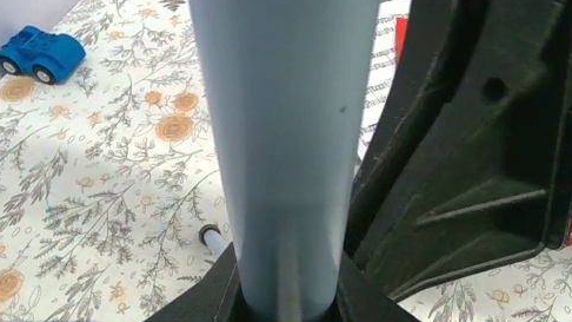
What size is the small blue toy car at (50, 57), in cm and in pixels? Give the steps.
Physical size ≈ 9.0 cm
Edge pixels: (5, 44), (78, 65)
Size in the image = √((78 − 5)² + (65 − 44)²) = 76 px
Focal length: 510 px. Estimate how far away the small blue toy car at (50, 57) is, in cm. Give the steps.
Depth = focal length × physical size / size in the image = 510 × 9.0 / 76 = 60.4 cm
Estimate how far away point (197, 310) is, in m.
0.089
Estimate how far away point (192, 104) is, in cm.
57.2
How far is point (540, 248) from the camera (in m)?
0.173
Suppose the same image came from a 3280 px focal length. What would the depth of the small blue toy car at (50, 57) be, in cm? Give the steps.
Depth = focal length × physical size / size in the image = 3280 × 9.0 / 76 = 388.4 cm
